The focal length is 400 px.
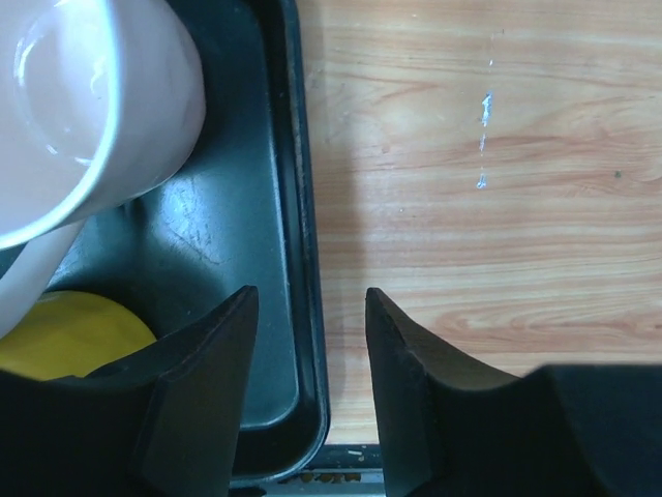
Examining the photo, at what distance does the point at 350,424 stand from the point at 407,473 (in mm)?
152

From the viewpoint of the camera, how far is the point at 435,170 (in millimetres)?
183

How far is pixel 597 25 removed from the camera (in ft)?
0.552

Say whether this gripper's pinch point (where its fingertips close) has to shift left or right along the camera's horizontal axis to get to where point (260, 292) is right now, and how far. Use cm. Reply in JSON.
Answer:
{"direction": "left", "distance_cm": 2.6}

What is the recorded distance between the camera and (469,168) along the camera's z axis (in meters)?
0.183

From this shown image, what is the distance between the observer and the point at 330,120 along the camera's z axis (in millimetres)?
175

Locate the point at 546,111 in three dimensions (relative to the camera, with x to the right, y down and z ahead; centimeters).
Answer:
(9.7, -6.0, 17.7)

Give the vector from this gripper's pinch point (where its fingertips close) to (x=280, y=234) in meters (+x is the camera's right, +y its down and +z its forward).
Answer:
(-0.015, -0.025, 0.038)

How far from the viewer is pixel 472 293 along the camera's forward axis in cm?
20.0

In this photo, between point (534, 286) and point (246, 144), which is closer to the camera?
point (246, 144)

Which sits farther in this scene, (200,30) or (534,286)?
(534,286)

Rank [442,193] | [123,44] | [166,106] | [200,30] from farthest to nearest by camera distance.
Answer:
[442,193]
[200,30]
[166,106]
[123,44]

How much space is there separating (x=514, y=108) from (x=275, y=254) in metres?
0.126

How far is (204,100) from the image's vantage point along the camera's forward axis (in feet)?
0.526

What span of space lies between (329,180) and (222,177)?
48 mm

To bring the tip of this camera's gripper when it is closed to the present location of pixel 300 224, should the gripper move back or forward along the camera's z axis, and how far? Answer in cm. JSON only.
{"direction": "forward", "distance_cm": 2.5}

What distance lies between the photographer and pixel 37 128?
166 millimetres

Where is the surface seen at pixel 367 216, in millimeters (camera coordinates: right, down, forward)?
(18, -13, 187)

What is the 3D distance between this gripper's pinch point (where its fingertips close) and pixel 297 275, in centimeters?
4.1

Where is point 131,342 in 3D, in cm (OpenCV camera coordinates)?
(-8.6, 4.2, 17.6)

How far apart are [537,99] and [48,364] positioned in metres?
0.220

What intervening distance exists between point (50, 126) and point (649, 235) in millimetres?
279

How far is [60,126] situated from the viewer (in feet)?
0.550

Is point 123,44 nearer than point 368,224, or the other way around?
point 123,44

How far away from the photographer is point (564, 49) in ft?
0.559

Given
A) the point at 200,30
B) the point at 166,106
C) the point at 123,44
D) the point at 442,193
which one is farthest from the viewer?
the point at 442,193

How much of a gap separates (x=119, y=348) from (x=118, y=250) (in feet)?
0.152
